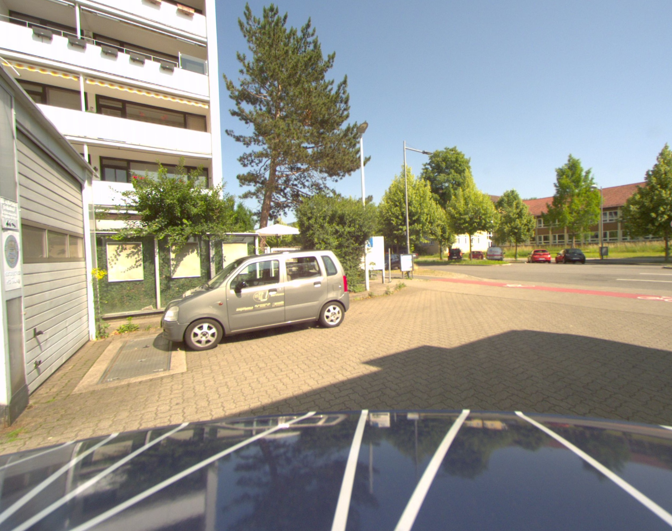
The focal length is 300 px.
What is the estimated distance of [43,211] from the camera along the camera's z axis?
14.8 feet

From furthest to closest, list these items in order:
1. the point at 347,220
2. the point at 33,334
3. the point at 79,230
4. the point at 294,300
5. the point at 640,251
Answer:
the point at 640,251, the point at 347,220, the point at 79,230, the point at 294,300, the point at 33,334

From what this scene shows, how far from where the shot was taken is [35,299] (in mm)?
4206

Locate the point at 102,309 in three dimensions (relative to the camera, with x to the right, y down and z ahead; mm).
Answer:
(-4945, 927, 7021)

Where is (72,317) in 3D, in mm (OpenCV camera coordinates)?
(-4605, 914, 5843)

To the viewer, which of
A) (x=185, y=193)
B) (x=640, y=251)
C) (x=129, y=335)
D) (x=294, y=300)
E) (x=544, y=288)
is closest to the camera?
(x=294, y=300)

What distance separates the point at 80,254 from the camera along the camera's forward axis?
20.1 ft

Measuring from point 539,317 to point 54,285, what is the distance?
9197mm

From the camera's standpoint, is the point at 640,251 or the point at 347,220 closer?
the point at 347,220

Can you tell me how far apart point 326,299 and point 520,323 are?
14.1 ft

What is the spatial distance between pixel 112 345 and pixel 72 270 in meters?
1.79

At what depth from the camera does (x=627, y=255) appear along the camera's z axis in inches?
1251

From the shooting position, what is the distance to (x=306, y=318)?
5904 mm

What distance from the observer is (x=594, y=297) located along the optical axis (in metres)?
9.81

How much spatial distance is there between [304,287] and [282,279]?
1.21m

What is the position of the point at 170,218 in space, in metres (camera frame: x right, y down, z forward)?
(-3.72, -1.08, 7.27)

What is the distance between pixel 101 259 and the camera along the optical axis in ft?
23.1

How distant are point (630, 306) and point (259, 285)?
10.3 metres

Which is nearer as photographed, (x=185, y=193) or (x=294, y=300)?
(x=294, y=300)

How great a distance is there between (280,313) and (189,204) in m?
3.83

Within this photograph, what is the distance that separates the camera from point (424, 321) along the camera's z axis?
7.21m

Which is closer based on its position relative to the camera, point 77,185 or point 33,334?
point 33,334

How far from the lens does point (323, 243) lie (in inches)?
346
